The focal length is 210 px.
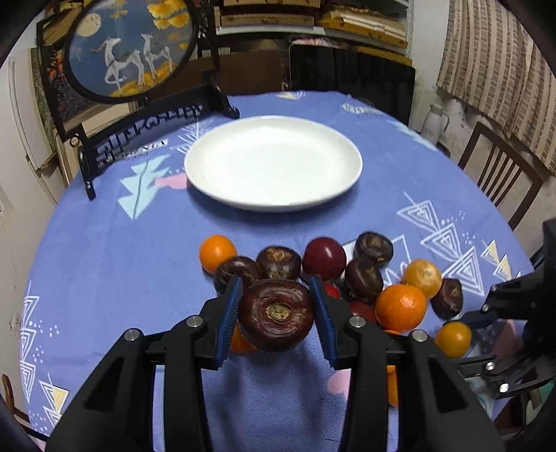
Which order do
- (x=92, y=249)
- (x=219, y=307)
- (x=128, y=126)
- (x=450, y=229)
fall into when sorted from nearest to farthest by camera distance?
1. (x=219, y=307)
2. (x=92, y=249)
3. (x=450, y=229)
4. (x=128, y=126)

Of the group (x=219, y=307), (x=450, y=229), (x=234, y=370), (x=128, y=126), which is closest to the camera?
(x=219, y=307)

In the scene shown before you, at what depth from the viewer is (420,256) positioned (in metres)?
0.21

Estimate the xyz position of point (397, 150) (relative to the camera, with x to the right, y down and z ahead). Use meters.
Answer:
(0.250, -0.160, 0.363)

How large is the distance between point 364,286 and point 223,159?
27.2 centimetres

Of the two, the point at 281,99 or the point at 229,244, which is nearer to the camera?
the point at 229,244

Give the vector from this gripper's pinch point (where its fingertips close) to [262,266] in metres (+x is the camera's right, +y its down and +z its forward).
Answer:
(-0.010, -0.002, 0.053)

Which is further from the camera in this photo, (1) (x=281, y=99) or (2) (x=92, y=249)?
(1) (x=281, y=99)

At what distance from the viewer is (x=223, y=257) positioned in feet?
0.60

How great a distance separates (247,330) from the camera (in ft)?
0.32

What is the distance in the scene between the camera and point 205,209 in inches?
10.06

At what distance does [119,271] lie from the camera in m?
0.20

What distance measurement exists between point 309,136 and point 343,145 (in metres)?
0.07

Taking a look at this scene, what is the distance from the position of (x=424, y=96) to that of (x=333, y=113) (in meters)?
1.27

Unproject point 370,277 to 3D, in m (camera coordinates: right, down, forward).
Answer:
(0.082, 0.042, 0.168)

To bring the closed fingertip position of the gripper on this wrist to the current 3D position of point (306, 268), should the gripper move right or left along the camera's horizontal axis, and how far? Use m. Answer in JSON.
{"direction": "right", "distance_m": 0.027}

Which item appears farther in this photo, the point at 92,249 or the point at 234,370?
the point at 92,249

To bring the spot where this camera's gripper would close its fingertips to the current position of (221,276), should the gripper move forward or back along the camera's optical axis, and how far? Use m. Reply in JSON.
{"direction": "forward", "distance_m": 0.032}

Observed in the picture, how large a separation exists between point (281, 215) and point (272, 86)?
3.684ft

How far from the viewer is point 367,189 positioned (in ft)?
0.93

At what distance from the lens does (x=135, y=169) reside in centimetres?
33.1

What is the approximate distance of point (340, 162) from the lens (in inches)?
12.03

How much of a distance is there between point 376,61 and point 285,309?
2027mm

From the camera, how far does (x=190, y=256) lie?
0.695 ft

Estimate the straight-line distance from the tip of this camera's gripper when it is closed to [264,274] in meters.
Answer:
0.05

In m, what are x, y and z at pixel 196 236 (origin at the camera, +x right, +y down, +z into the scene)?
(-0.088, 0.009, 0.229)

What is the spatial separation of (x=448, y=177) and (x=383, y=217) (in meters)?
0.23
